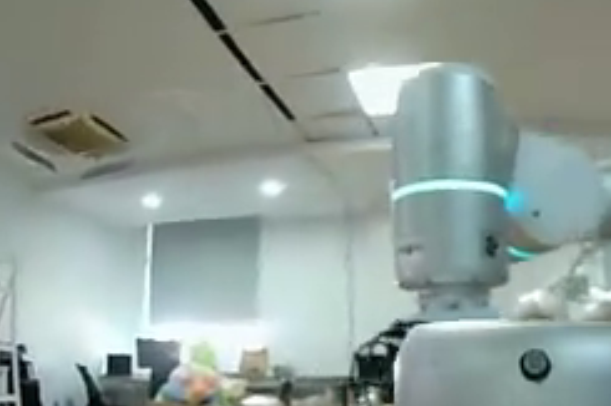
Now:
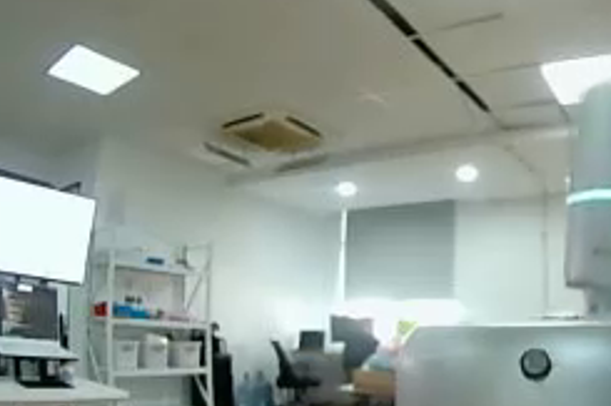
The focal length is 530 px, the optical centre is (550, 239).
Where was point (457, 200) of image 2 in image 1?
[262, 216]
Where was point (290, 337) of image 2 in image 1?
[97, 362]
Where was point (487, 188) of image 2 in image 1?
[291, 203]
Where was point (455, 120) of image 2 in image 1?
[260, 129]
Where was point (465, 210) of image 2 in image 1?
[269, 227]
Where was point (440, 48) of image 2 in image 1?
[247, 47]
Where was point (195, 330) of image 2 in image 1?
[2, 352]
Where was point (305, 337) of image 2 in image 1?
[112, 362]
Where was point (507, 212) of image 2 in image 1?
[311, 231]
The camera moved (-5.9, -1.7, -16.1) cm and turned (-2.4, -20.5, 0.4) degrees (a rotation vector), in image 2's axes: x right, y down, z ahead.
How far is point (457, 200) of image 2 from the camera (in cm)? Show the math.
In image 1: (262, 216)
Lens distortion: too large to triangulate
Depth by eye: about 555.7 cm
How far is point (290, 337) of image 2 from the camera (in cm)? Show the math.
In image 1: (97, 362)
Lens distortion: too large to triangulate
Depth by eye: about 529.3 cm
